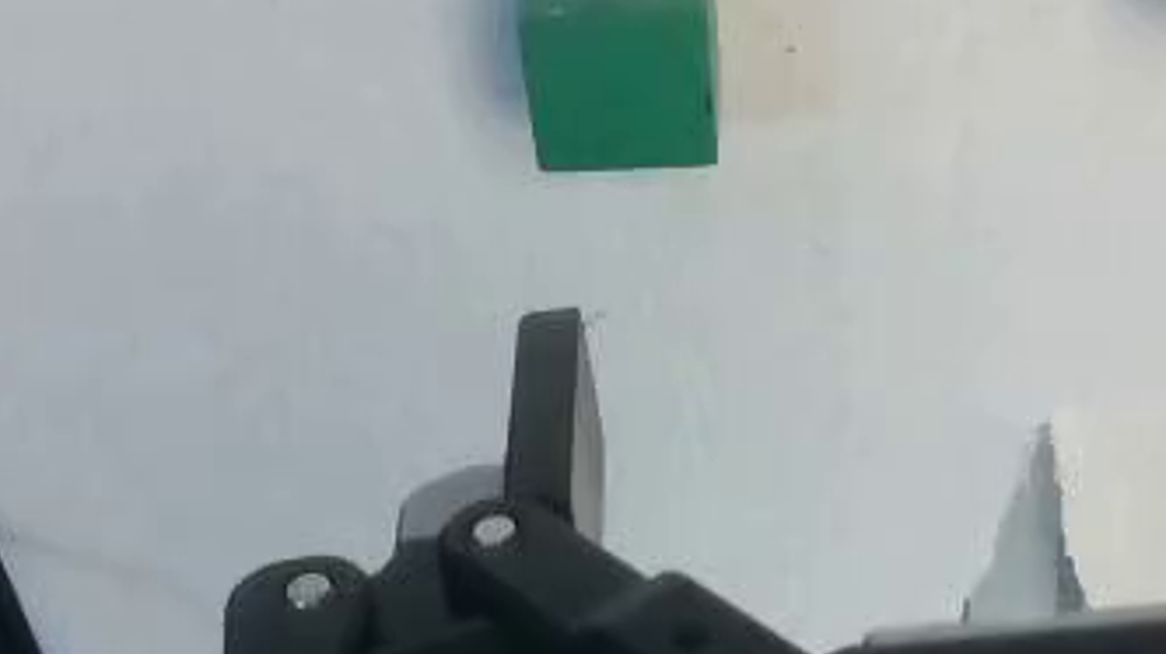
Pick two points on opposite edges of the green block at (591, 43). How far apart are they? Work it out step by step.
True span: about 4.9 cm
Endpoints: (523, 46), (712, 38)
Apparent span = sqrt((712 - 523)^2 + (46 - 38)^2) = 189 px
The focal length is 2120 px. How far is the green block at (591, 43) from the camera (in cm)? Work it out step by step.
Depth = focal length * true span / apparent span = 2120 * 4.9 / 189 = 55.0 cm
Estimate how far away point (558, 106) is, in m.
0.56
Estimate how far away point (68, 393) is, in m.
0.71
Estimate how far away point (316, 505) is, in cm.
73.9
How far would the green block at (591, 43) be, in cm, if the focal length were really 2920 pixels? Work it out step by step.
Depth = focal length * true span / apparent span = 2920 * 4.9 / 189 = 75.7 cm
